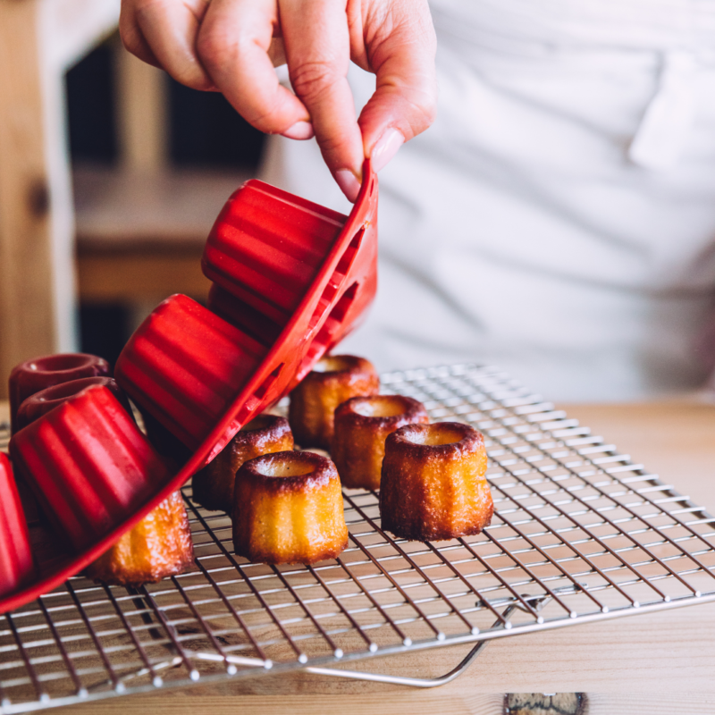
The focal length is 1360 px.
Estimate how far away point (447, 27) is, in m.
0.866
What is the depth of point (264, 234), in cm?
57.0
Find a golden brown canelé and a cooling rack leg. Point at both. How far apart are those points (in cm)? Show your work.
Golden brown canelé: at (435, 483), depth ~ 59.3 cm
Cooling rack leg: at (417, 680), depth ~ 53.3 cm
Difference across the image ~ 7.2 cm
Depth difference = 59.3 - 53.3 = 6.0 cm
Total distance = sqrt(difference across the image**2 + depth difference**2) = sqrt(7.2**2 + 6.0**2) = 9.4 cm
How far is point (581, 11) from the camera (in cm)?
84.7
